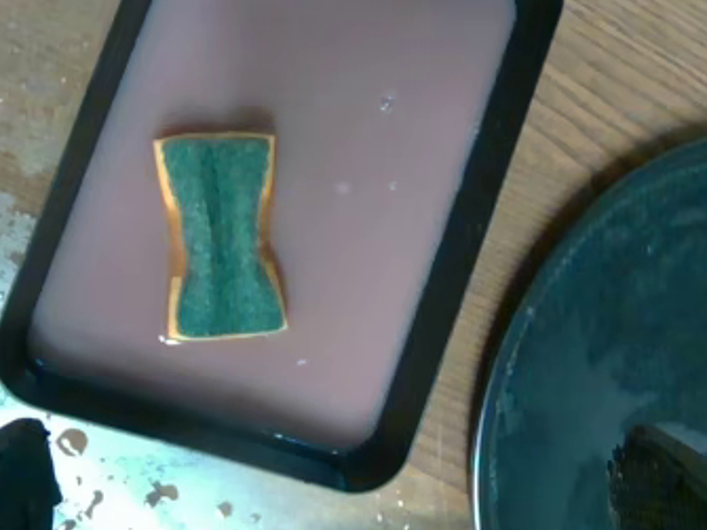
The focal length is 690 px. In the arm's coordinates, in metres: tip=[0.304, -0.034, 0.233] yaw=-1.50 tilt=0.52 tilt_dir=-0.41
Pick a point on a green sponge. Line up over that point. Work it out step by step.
Green sponge: pixel (214, 165)
Going straight down, the gripper lands at: (208, 289)
Error right in the image ≈ 0.002 m
Error up in the image ≈ 0.055 m
Image right, in the arm's axes = (cos(yaw), sin(yaw)) = (cos(-1.50), sin(-1.50)) = (0.071, -0.997)
Image up, in the arm's axes = (-sin(yaw), cos(yaw)) = (0.997, 0.071)
Move = error right * image right + error up * image up = 0.002 * (0.071, -0.997) + 0.055 * (0.997, 0.071) = (0.055, 0.002) m
Target = tip + move = (0.304, -0.034) + (0.055, 0.002) = (0.359, -0.032) m
Length of the move = sqrt(0.055^2 + 0.002^2) = 0.055 m
Already lined up (within 0.02 m)? 0.055 >= 0.02, so no
